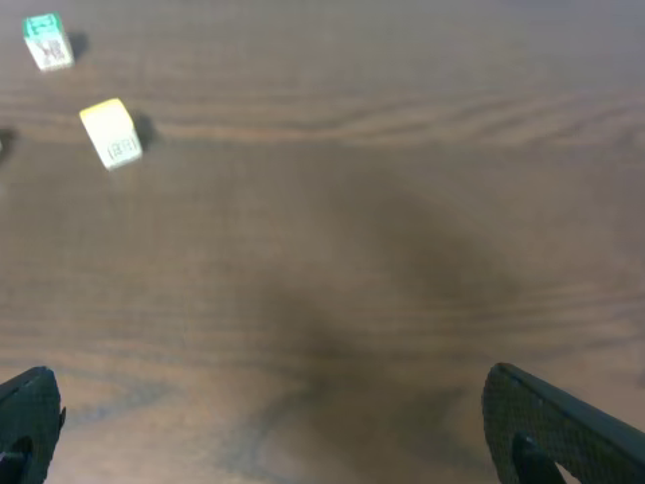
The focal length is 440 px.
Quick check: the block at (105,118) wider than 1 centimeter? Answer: yep
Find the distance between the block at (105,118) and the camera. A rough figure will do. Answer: 0.30 meters
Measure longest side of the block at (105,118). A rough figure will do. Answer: 0.04 meters
